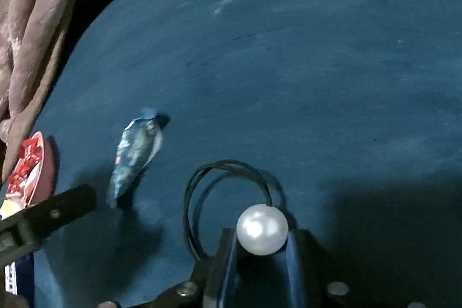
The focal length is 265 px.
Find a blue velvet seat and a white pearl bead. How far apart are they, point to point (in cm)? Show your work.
Blue velvet seat: pixel (371, 95), depth ≈ 13.5 cm
White pearl bead: pixel (262, 229), depth ≈ 12.2 cm
Difference across the image ≈ 9.4 cm
Depth difference = 13.5 − 12.2 = 1.3 cm
Total distance = √(difference across the image² + depth difference²) = √(9.4² + 1.3²) = 9.5 cm
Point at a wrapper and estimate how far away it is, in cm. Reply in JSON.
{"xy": [134, 156], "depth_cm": 18.0}
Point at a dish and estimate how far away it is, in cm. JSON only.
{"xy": [48, 164], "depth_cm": 24.1}
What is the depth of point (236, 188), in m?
0.15
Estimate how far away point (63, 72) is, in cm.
35.9
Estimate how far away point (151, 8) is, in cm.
28.0
